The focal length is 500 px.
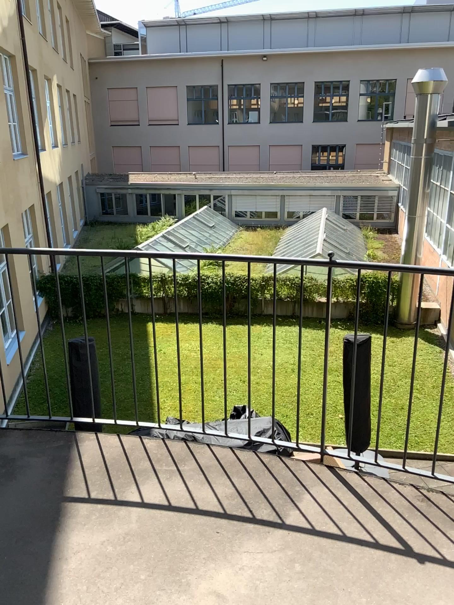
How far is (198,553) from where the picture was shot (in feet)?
6.43

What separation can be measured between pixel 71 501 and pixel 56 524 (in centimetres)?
14

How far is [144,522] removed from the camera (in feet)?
6.95

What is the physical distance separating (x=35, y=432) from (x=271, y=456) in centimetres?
129

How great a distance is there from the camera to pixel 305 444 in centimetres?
256

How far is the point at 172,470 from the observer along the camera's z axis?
2.43m

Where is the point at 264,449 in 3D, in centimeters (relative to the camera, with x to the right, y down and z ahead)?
(20, 77, 254)

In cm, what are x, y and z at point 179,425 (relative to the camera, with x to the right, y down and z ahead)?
(-25, 71, 276)

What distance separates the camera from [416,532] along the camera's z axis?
202cm

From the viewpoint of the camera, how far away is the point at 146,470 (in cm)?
243

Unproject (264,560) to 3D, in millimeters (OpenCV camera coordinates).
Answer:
(148, 1009, 1922)

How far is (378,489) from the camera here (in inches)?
89.2

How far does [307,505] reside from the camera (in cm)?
218

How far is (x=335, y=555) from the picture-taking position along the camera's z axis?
76.3 inches
